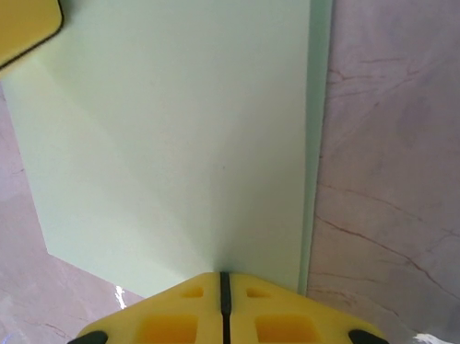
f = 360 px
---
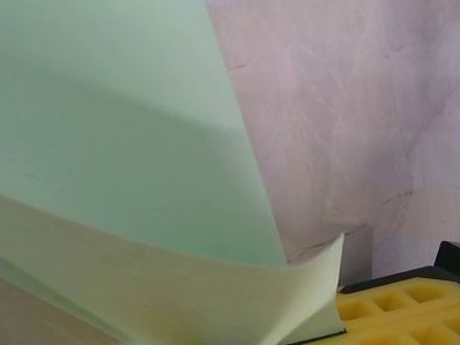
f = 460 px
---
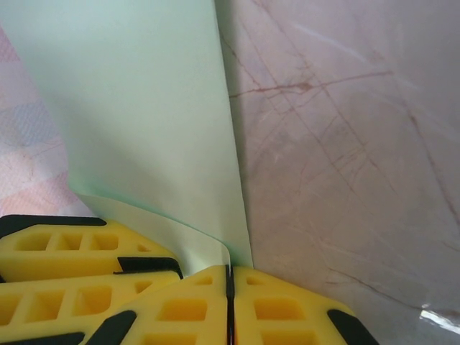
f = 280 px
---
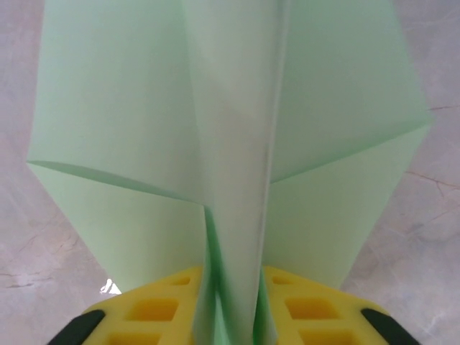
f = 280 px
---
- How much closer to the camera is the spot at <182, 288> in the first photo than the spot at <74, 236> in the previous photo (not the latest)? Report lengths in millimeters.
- 29 mm
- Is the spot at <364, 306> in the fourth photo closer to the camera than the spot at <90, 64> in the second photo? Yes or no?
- yes
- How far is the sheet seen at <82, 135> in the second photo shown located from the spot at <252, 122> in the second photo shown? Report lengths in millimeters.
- approx. 46 mm
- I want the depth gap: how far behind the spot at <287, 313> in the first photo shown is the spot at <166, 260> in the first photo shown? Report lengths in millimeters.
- approx. 32 mm
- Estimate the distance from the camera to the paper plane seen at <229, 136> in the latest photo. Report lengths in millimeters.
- approx. 91 mm
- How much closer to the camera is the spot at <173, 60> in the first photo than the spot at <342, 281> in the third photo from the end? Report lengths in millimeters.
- 82 mm
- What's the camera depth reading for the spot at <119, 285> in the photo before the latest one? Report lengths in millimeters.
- approx. 89 mm
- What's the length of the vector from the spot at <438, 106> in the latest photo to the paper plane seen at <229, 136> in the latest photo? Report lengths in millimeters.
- approx. 61 mm
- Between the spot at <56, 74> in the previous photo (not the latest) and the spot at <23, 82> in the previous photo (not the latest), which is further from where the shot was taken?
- the spot at <23, 82> in the previous photo (not the latest)
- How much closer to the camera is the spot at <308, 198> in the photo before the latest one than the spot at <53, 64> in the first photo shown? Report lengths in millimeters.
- 26 mm
